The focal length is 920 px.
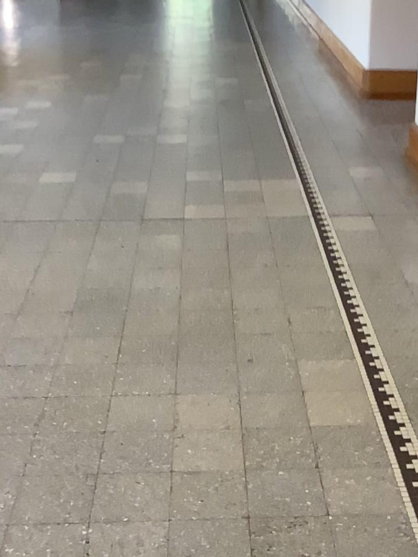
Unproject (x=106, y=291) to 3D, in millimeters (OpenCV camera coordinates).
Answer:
(-398, 51, 3649)

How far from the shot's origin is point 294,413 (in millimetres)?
2834

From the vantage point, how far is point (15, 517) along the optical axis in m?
2.40

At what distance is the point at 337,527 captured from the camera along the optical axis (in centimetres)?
235

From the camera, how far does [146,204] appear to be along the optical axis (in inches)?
178

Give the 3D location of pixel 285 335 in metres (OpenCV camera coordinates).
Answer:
(0.27, 0.20, 3.30)

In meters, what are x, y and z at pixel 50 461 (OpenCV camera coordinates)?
(-0.44, 0.50, 2.62)

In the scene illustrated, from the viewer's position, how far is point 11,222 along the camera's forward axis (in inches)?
171

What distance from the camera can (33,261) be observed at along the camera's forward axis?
3921 millimetres

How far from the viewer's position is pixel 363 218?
4342 millimetres

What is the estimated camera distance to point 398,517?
237 centimetres

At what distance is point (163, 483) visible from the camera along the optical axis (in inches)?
99.5
